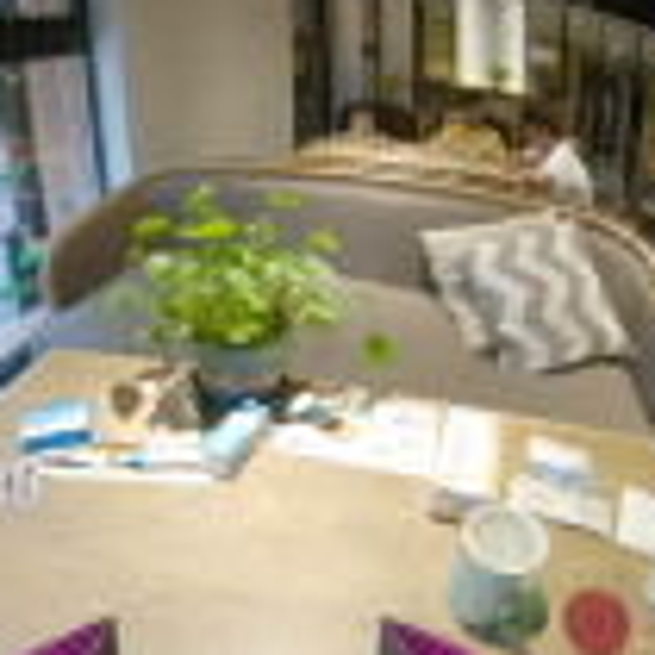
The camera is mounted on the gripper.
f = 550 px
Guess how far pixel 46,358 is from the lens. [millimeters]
~892 millimeters

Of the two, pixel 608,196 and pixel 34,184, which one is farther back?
Pixel 608,196

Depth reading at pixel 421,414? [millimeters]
~785 millimeters

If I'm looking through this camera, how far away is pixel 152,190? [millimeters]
~1767 millimeters

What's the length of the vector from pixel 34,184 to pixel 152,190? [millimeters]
~407 millimeters

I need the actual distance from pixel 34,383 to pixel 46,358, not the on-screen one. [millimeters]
~82 millimeters

